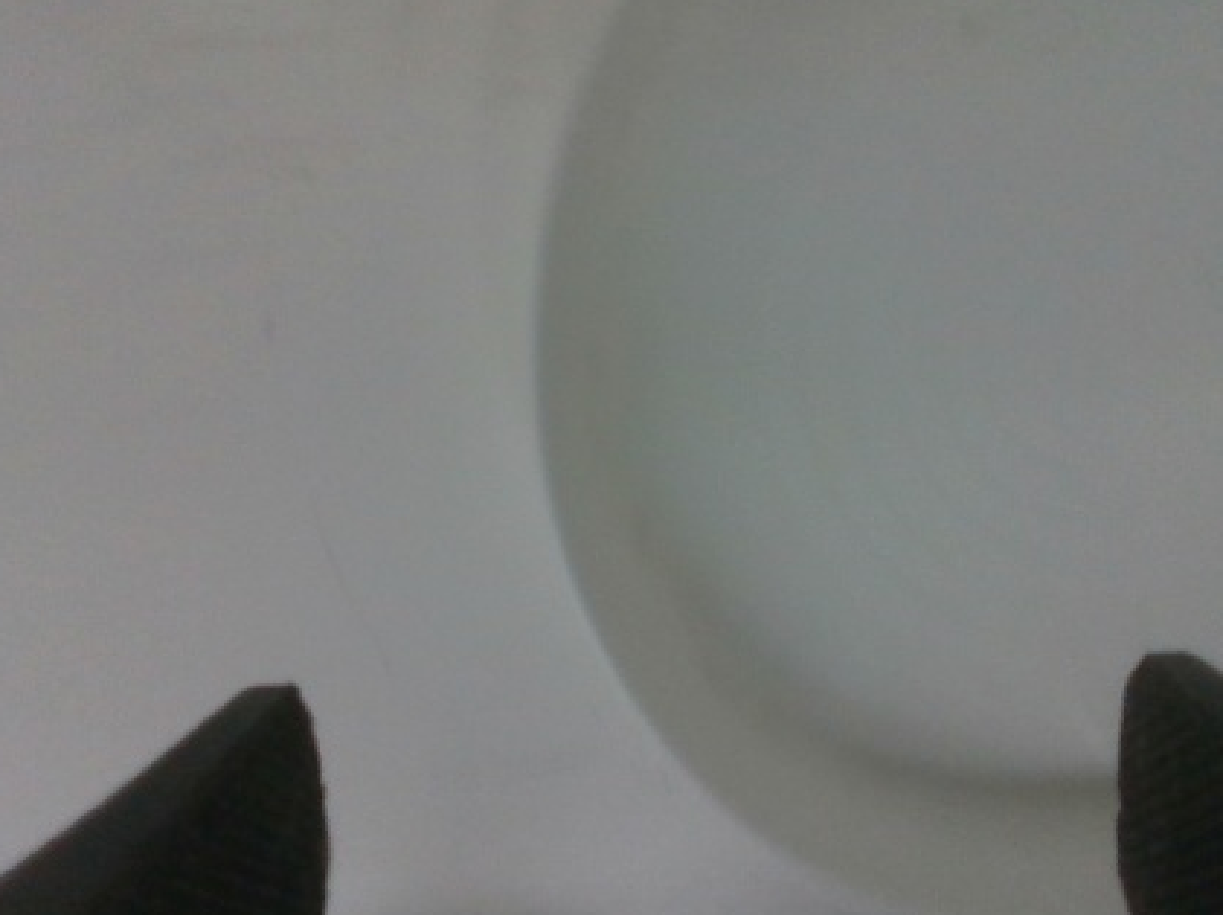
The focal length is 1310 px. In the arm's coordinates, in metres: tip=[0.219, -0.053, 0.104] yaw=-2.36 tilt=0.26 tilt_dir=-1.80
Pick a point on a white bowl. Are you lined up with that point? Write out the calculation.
White bowl: at (1038, 350)
Where the gripper would land: (610, 558)
Gap right in the image ~ 0.063 m
Gap up in the image ~ 0.025 m
Image right, in the arm's axes = (cos(yaw), sin(yaw)) = (cos(-2.36), sin(-2.36)) = (-0.710, -0.704)
Image up, in the arm's axes = (-sin(yaw), cos(yaw)) = (0.704, -0.710)
Move = gap right * image right + gap up * image up = 0.063 * (-0.710, -0.704) + 0.025 * (0.704, -0.710) = (-0.027, -0.062) m
Goal = tip + move = (0.219, -0.053) + (-0.027, -0.062) = (0.192, -0.115) m
Length of the move = sqrt((-0.027)**2 + (-0.062)**2) = 0.068 m
Lined up (within 0.02 m)? 0.068 >= 0.02, so no
